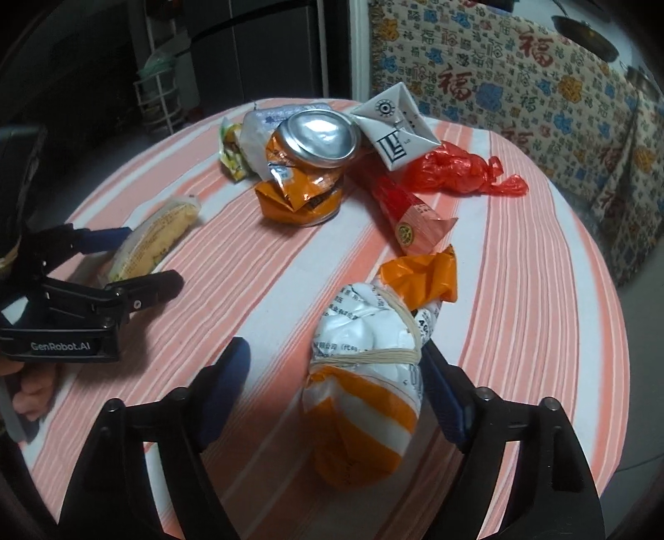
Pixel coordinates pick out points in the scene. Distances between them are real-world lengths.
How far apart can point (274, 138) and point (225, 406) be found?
0.477 feet

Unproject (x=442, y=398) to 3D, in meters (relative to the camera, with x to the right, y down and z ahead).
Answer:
(0.040, 0.043, 0.077)

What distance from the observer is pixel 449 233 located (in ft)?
0.524

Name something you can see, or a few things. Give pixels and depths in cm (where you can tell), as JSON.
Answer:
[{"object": "red bag", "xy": [461, 168], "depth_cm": 17.2}, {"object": "rubber band", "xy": [371, 357]}, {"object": "crushed orange can", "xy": [311, 165], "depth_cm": 14.2}, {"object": "milk carton", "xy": [394, 128], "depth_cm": 12.8}, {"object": "red wrapper", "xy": [409, 219], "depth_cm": 13.2}]

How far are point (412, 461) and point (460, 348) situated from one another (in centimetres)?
5.9

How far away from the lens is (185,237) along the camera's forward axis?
170mm

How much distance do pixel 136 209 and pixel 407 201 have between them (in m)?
0.252

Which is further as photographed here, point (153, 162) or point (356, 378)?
point (153, 162)

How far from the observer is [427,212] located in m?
0.129

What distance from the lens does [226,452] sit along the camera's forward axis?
0.281 feet

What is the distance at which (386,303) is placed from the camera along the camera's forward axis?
0.315 feet

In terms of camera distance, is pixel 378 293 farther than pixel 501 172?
No

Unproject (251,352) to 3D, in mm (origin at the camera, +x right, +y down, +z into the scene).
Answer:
(-37, 37, 116)

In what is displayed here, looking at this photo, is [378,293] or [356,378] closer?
[356,378]

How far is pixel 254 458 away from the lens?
3.35 inches

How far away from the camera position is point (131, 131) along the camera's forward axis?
189.9 centimetres

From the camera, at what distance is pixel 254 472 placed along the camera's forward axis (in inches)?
3.18
